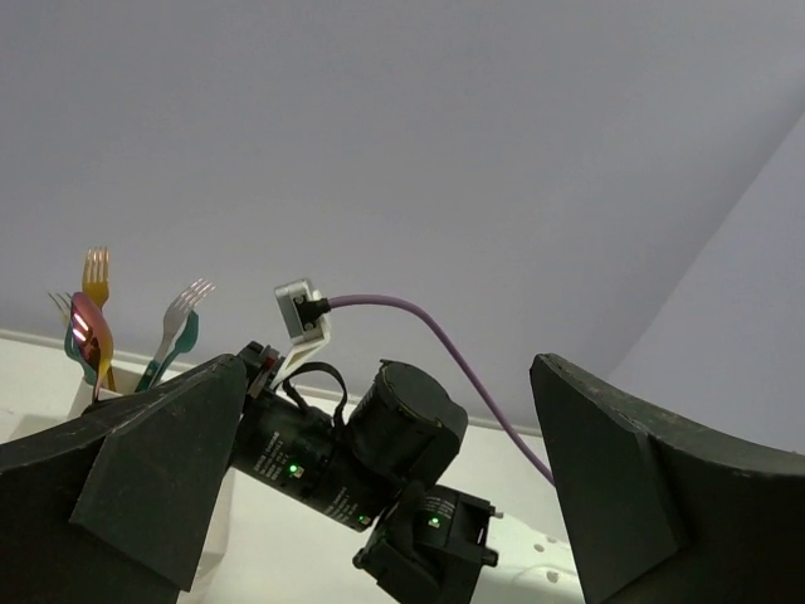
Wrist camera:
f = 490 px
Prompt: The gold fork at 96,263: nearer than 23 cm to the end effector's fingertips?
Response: Nope

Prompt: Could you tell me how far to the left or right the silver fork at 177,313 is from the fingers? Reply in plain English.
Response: Roughly 22.2 cm left for the silver fork at 177,313.

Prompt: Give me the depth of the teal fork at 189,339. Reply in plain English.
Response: It's roughly 50.2 cm from the lens.

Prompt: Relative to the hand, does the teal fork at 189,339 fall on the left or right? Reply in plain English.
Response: The answer is left.

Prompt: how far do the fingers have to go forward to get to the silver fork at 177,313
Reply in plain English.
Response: 22.5 cm or so.

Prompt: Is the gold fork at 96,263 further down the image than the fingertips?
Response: Nope.

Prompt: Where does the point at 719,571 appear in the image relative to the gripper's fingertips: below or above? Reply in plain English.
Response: The point at 719,571 appears below the gripper's fingertips in the image.

